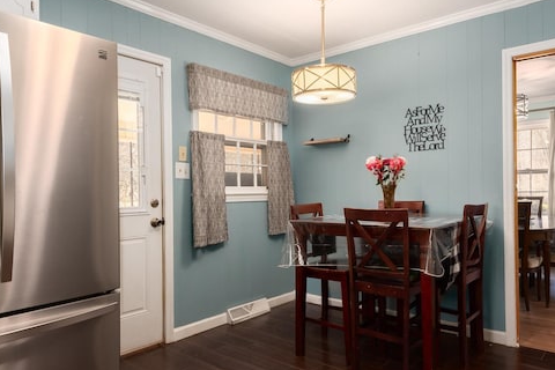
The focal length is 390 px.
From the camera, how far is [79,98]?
1.73 meters

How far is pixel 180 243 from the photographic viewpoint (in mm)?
3326

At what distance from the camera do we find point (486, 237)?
3.01 meters

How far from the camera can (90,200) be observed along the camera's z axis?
5.76ft

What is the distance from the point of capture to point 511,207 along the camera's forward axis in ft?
9.47

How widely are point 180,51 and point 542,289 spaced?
475 centimetres

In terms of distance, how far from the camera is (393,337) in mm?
2316

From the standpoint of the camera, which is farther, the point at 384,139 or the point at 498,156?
the point at 384,139

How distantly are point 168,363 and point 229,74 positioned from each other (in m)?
2.46

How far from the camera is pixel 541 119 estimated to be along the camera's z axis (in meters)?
5.86

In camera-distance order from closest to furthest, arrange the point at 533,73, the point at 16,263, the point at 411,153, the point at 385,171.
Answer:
1. the point at 16,263
2. the point at 385,171
3. the point at 411,153
4. the point at 533,73

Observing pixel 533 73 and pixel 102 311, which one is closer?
pixel 102 311

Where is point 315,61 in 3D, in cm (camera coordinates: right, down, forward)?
(41, -131, 422)

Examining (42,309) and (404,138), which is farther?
(404,138)

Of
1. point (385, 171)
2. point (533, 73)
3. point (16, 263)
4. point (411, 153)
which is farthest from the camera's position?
point (533, 73)

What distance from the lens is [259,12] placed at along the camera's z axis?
3.23m

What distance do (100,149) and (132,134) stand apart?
4.38ft

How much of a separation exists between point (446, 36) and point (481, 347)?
250 centimetres

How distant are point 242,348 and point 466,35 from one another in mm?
3075

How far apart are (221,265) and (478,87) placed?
2661 mm

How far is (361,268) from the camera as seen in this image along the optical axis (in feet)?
8.12

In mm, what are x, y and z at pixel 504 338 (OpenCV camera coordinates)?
(1748, 1179, 2871)

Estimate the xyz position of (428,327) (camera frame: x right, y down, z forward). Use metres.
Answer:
(0.89, 0.84, 2.24)
